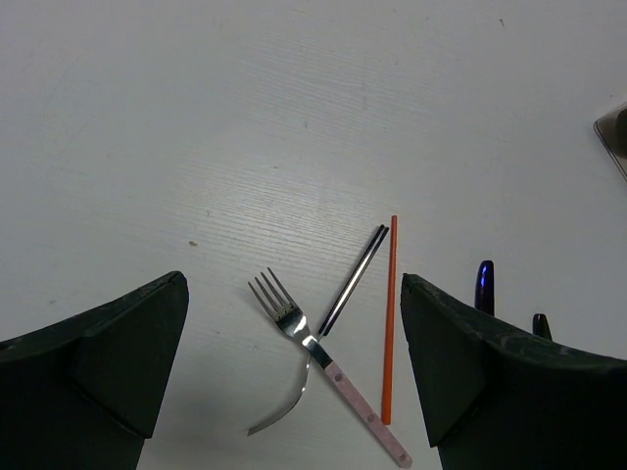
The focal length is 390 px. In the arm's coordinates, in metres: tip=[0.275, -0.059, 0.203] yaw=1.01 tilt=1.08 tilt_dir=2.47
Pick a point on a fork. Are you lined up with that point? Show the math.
Fork: at (286, 313)
Where the gripper would land, going straight down: (257, 297)
Error right in the picture ≈ 0.025 m
Error up in the picture ≈ -0.014 m
Picture right, in the arm's axes = (cos(yaw), sin(yaw)) = (cos(1.01), sin(1.01)) = (0.532, 0.847)
Picture up, in the arm's axes = (-sin(yaw), cos(yaw)) = (-0.847, 0.532)
Move = error right × picture right + error up × picture up = 0.025 × (0.532, 0.847) + (-0.014) × (-0.847, 0.532) = (0.025, 0.014) m
Target = tip + move = (0.275, -0.059) + (0.025, 0.014) = (0.300, -0.045) m
Length of the move = √(0.025² + 0.014²) = 0.029 m
Lined up (within 0.02 m)? 0.029 ≥ 0.02, so no
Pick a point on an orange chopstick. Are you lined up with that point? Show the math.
Orange chopstick: at (388, 359)
Where the gripper would land, going straight down: (257, 297)
Error right in the picture ≈ 0.119 m
Error up in the picture ≈ -0.054 m
Picture right, in the arm's axes = (cos(yaw), sin(yaw)) = (cos(1.01), sin(1.01)) = (0.532, 0.847)
Picture up, in the arm's axes = (-sin(yaw), cos(yaw)) = (-0.847, 0.532)
Move = error right × picture right + error up × picture up = 0.119 × (0.532, 0.847) + (-0.054) × (-0.847, 0.532) = (0.109, 0.072) m
Target = tip + move = (0.275, -0.059) + (0.109, 0.072) = (0.384, 0.013) m
Length of the move = √(0.109² + 0.072²) = 0.131 m
Lined up (within 0.02 m)? 0.131 ≥ 0.02, so no
